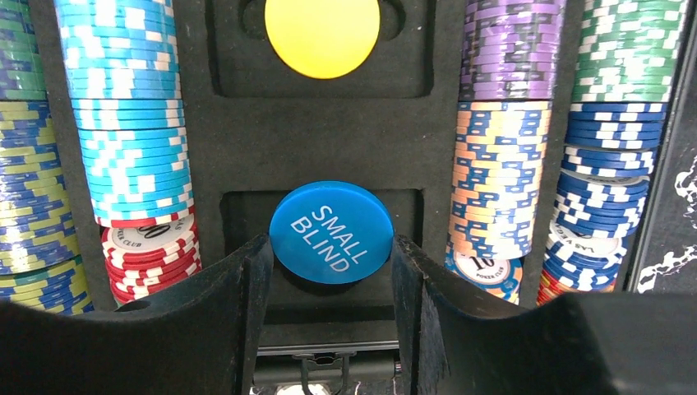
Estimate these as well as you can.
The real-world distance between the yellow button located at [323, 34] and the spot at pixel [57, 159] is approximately 0.12m.
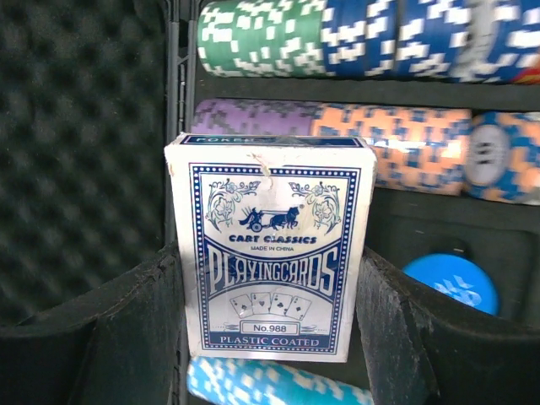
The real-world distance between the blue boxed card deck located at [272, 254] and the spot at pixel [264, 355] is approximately 0.05m.
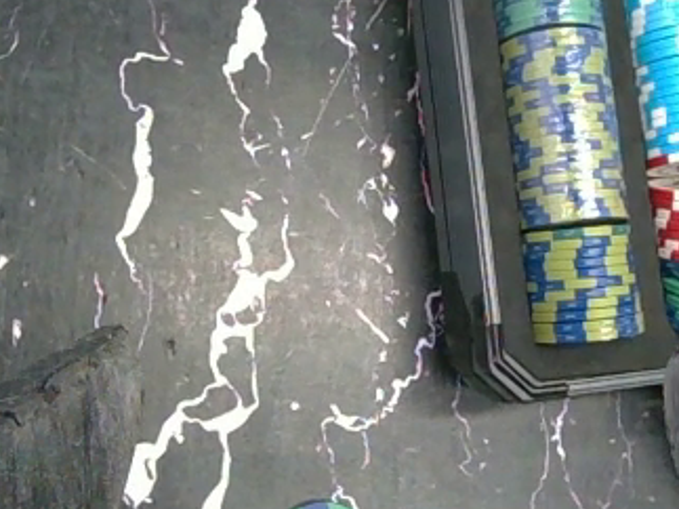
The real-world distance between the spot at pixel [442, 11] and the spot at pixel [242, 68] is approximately 0.08m.
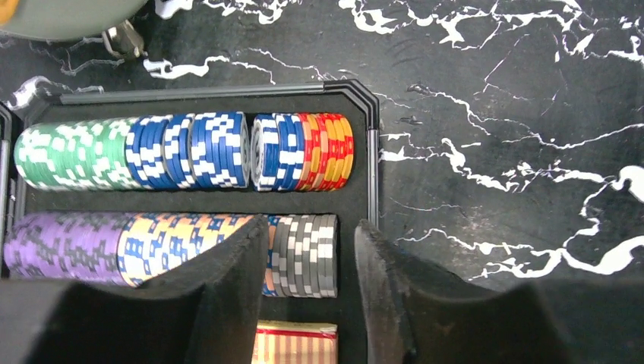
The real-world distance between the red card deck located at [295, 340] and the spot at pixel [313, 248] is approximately 0.04m.
